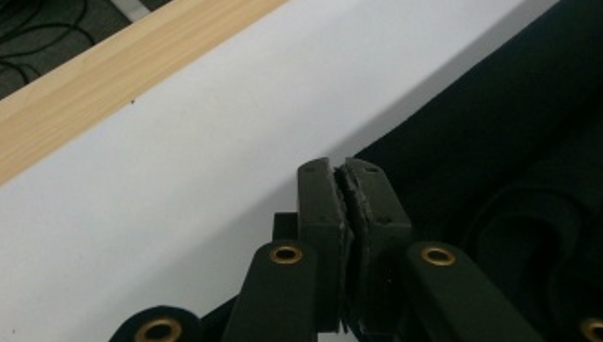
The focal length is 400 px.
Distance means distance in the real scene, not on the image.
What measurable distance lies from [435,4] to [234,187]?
220mm

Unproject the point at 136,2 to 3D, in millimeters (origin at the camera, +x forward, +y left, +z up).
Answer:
(1292, 545, 554)

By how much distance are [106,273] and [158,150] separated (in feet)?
0.275

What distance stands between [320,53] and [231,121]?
3.43 inches

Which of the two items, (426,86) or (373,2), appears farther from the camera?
(373,2)

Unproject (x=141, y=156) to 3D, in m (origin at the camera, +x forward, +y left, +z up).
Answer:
(0.268, 0.108, 0.010)

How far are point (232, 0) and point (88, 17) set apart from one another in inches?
47.49

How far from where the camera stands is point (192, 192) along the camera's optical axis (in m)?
0.254

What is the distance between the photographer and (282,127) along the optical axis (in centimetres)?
27.2

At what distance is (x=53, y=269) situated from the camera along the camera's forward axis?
0.236 meters

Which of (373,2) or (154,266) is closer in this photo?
(154,266)

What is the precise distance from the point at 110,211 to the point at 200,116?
3.39 inches

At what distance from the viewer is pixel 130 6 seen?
4.217 feet

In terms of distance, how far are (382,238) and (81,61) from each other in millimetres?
349

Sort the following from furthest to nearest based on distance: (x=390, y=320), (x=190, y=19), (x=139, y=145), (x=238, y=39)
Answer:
(x=190, y=19)
(x=238, y=39)
(x=139, y=145)
(x=390, y=320)

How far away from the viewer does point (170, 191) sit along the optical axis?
0.255 meters

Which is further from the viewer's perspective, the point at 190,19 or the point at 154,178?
the point at 190,19

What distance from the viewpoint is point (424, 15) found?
314mm

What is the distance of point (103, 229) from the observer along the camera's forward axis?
0.806 ft

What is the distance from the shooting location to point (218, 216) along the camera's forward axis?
0.807 feet

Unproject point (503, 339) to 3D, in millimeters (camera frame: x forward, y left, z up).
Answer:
(54, -28, -23)

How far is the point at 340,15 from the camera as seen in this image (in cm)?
31.8

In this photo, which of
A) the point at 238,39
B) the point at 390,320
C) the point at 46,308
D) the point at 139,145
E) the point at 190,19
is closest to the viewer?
the point at 390,320
